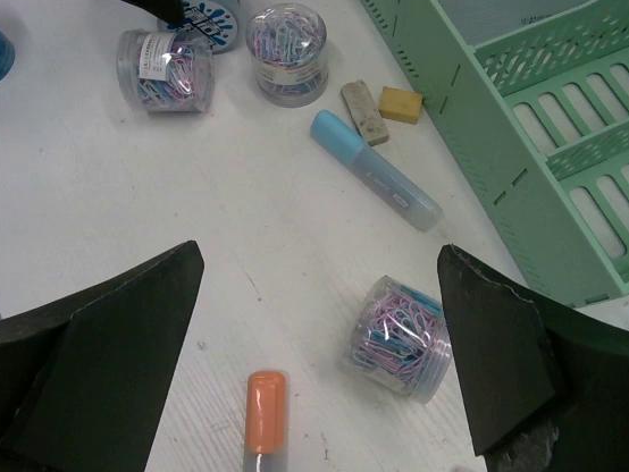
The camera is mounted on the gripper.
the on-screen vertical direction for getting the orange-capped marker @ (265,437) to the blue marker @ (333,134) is up
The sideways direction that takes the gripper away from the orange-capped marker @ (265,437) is right.
